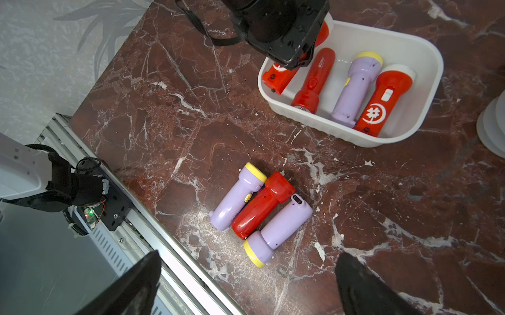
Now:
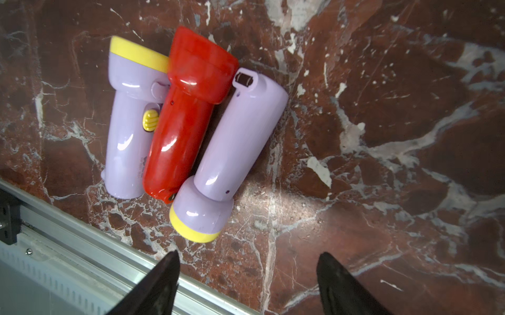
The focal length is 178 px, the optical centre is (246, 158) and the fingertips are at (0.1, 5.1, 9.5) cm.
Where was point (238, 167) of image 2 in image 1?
[284, 234]
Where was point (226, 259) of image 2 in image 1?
[255, 287]
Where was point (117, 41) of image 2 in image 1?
[249, 164]
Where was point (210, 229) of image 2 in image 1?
[264, 260]
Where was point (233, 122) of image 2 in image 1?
[288, 214]
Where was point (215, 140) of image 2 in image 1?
[276, 218]
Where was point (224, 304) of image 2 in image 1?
out of view
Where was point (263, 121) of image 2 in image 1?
[300, 218]
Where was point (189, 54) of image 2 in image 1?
[278, 182]
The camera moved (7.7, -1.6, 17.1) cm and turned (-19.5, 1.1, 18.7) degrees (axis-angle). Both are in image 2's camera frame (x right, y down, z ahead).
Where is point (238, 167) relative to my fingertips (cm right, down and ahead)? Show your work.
Match in image 1: (284, 234)
Lens distortion: small
With the camera's turn undone = (284, 234) rotated by (19.5, -1.1, -18.7) degrees = (289, 156)
Disparity in x = 289 - 238 = 51 px
Pixels from centre = 289 - 246 = 43 px
Depth = (focal length · move right - pixels from centre · move ahead) / disparity = (178 · 7.7 - 43 · 17.1) / 51 = (1370.6 - 735.3) / 51 = 635.3 / 51 = 12.5 cm
Right of the camera = (x - centre x) · depth / focal length = (238 - 246) · 12.5 / 178 = -0.6 cm
Down from the camera = (y - centre y) · depth / focal length = (167 - 158) · 12.5 / 178 = 0.6 cm
Offset = (right, down, depth) - fingertips = (-0.6, 0.6, 12.5) - (0.1, 5.1, 9.5) = (-0.7, -4.5, 3.0) cm
Would the fingertips close on that exact spot? no
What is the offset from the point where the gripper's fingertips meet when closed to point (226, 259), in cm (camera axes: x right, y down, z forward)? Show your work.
Match in image 1: (255, 287)
Lens distortion: small, but non-square pixels can throw off triangulation
Depth by eye ≈ 18.0 cm
Right of the camera ≈ -2.0 cm
Down from the camera ≈ 9.5 cm
Offset = (right, down, depth) - fingertips = (-2.0, 9.5, 18.0) - (0.1, 5.1, 9.5) = (-2.1, 4.4, 8.5) cm
Would the fingertips close on that exact spot? no
